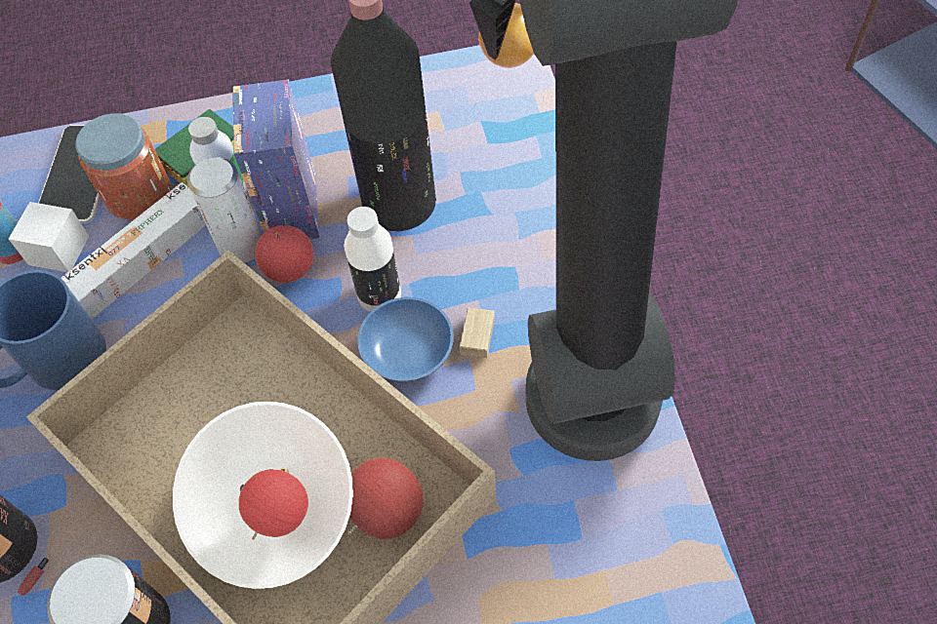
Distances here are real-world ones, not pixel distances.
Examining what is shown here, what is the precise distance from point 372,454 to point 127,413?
0.876 feet

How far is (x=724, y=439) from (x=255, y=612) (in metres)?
1.08

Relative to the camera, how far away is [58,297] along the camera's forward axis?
3.466 ft

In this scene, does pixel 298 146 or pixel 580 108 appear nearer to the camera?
pixel 580 108

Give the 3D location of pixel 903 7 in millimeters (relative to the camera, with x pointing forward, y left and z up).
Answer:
(2322, -1025, 719)

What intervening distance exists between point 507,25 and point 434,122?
0.27 metres

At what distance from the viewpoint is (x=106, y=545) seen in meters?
0.97

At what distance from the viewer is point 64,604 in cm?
83.0

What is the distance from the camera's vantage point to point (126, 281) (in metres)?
1.11

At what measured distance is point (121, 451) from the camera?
1.02 m

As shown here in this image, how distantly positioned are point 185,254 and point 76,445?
0.823ft

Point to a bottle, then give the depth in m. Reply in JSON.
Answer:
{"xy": [385, 116], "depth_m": 0.981}

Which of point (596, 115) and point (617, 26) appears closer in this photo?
point (617, 26)

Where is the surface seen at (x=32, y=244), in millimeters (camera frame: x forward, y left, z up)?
(1098, 486, 76)

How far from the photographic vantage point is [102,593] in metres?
0.83

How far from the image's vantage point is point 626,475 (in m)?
0.98

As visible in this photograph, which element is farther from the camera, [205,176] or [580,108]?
[205,176]

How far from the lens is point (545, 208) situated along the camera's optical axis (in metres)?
1.16

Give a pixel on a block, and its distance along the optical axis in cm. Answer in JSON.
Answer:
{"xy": [476, 332], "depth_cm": 105.3}
